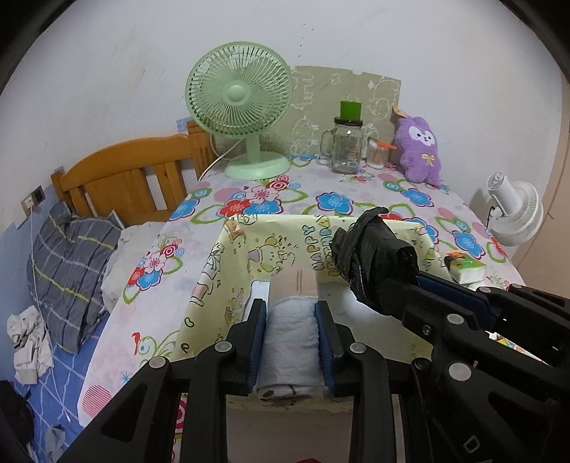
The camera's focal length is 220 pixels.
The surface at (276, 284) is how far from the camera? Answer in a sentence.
The surface at (276, 284) is at a depth of 136 millimetres.

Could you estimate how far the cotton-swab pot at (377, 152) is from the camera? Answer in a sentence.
The range from the camera to the cotton-swab pot at (377, 152) is 538 millimetres.

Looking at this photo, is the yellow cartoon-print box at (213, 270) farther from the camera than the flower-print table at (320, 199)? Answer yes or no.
No

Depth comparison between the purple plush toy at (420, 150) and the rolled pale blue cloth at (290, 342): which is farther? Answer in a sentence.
Of the purple plush toy at (420, 150) and the rolled pale blue cloth at (290, 342), the more remote from the camera is the purple plush toy.

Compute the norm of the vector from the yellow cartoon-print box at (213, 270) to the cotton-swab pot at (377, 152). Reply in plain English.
Straight-line distance, the yellow cartoon-print box at (213, 270) to the cotton-swab pot at (377, 152): 567 millimetres.

